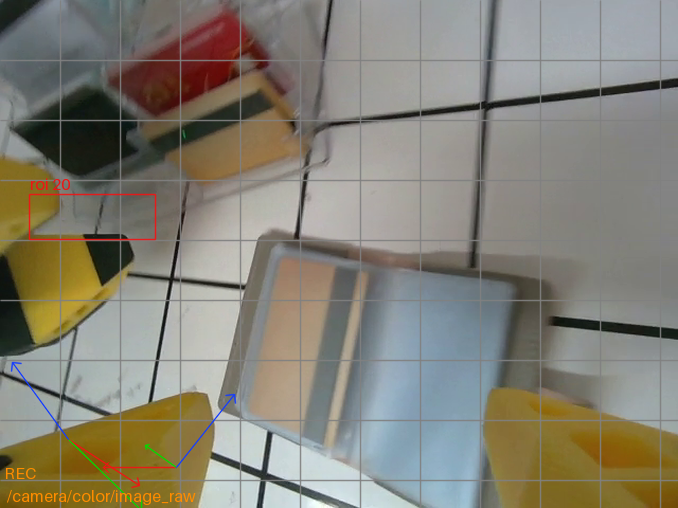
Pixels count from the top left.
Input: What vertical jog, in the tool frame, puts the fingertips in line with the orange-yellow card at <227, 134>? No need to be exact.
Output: up 3cm
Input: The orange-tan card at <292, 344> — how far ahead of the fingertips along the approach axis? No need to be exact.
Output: 11cm
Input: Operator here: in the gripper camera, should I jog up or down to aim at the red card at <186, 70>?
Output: up
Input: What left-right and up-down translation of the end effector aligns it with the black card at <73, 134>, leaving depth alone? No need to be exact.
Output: left 17cm; up 3cm
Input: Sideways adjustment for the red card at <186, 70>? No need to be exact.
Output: left 8cm
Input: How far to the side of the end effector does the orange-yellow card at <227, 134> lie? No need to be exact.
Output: left 6cm
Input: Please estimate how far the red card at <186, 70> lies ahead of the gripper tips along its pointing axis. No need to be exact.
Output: 17cm
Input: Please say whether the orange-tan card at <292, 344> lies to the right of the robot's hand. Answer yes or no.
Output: no
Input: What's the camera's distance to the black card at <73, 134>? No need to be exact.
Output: 26cm
